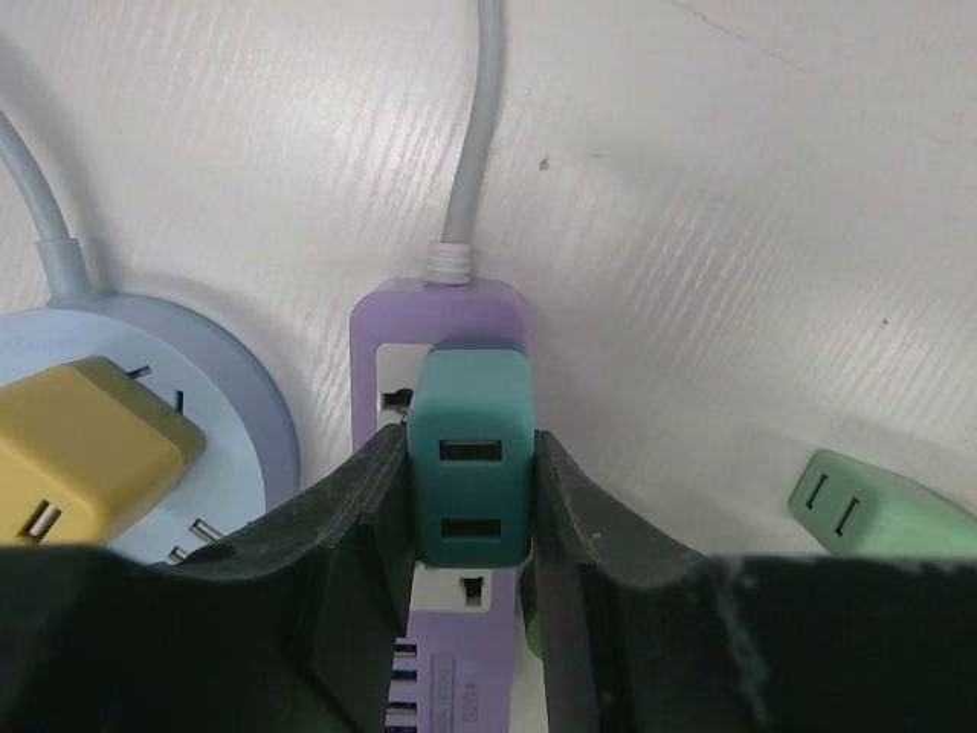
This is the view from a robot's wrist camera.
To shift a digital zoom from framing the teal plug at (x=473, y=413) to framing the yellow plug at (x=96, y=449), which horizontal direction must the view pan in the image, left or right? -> Left.
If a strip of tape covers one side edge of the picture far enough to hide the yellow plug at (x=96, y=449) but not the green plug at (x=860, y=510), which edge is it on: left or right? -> Left.
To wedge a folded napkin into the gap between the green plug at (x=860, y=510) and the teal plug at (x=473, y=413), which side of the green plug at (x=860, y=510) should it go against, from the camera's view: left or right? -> Left.
